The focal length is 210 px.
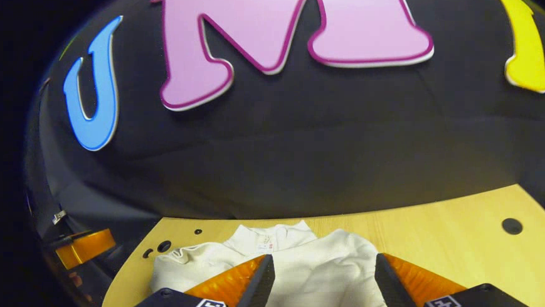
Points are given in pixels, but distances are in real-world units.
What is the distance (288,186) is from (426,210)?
11.83 inches

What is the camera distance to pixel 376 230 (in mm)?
323

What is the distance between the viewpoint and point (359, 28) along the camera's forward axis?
0.180 metres

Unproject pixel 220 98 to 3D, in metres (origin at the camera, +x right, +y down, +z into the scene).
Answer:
(-0.077, -0.088, 0.271)

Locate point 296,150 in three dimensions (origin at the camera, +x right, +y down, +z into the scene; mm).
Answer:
(37, -6, 308)

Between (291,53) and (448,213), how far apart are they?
0.443 m

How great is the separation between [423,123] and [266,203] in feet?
1.113

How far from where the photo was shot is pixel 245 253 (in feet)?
1.166

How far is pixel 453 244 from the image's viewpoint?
21.1 cm

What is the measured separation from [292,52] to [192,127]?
0.200 meters

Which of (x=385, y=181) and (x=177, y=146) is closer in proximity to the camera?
(x=385, y=181)

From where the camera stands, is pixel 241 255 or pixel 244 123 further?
pixel 241 255

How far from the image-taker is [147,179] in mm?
459

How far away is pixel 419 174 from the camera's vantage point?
280mm

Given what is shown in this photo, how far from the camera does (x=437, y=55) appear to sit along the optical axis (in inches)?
6.54

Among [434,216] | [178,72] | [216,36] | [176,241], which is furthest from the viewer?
[176,241]

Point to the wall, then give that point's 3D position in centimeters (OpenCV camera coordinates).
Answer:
(314,150), at (6.4, -0.6, 30.2)

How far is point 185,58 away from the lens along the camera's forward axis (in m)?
0.233
